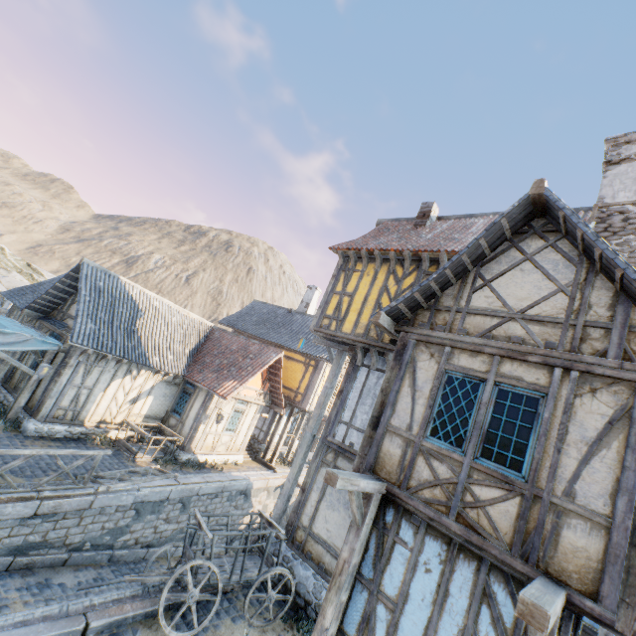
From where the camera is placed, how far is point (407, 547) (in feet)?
17.4

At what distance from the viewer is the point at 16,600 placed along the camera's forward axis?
713cm

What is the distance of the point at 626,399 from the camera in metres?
4.29

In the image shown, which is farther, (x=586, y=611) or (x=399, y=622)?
(x=399, y=622)

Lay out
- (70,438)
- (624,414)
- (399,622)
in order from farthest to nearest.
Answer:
(70,438)
(399,622)
(624,414)

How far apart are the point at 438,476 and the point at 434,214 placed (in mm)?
9805

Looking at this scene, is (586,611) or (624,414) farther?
(624,414)

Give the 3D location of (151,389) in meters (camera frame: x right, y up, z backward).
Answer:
(-7.72, -3.30, -14.75)

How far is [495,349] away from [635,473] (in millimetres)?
2278

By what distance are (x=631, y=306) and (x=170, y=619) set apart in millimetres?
9807

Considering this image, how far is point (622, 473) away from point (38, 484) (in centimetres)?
1190

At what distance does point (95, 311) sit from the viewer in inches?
500

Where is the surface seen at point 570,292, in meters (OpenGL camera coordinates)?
(4.15, 0.42, -5.22)

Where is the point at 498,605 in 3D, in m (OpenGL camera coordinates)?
(2.47, -3.95, -4.36)

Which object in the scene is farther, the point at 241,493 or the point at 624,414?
the point at 241,493

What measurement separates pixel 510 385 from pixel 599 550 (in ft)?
7.23

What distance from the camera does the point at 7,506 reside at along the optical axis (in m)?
7.45

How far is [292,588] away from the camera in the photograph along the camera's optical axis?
24.2 ft

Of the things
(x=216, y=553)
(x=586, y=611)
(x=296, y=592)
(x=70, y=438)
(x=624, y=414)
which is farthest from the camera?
(x=216, y=553)

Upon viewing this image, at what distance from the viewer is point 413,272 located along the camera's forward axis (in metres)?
9.46

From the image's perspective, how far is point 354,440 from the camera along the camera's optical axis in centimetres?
899

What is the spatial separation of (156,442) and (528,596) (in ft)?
48.8

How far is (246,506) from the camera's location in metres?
15.8
